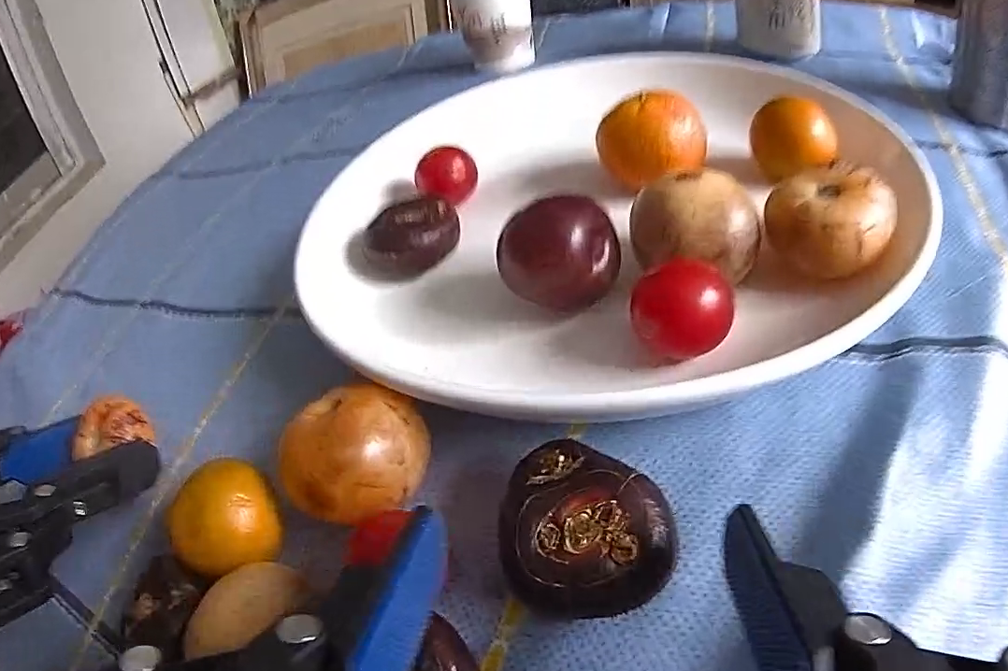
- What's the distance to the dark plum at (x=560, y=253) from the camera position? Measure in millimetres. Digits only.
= 175
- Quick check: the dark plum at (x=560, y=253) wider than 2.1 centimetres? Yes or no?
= Yes.
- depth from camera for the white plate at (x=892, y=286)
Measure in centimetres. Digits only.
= 14.7
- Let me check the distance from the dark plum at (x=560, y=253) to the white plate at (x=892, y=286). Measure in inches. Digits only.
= 3.9
